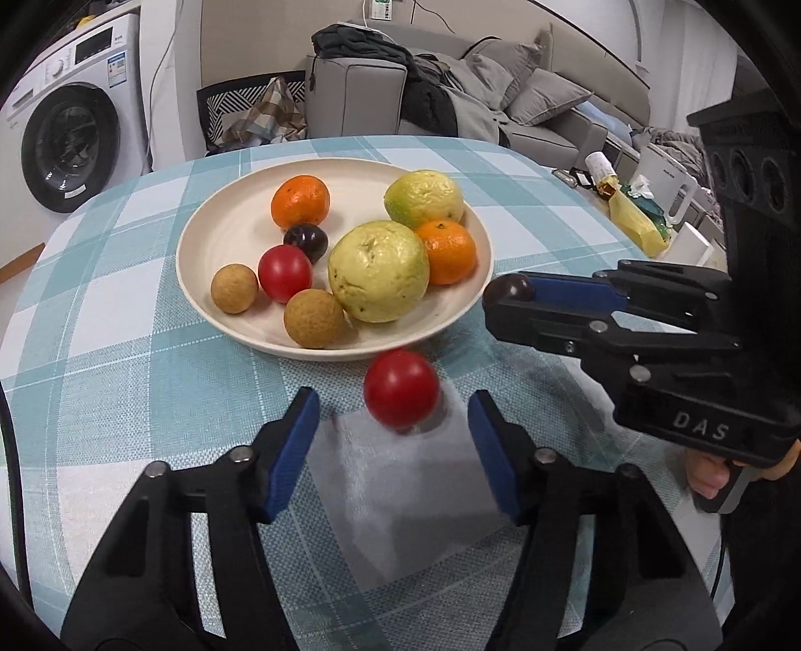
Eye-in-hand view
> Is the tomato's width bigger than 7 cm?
No
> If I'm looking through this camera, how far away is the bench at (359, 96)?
Approx. 70 cm
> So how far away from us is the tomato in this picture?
Approx. 11 cm
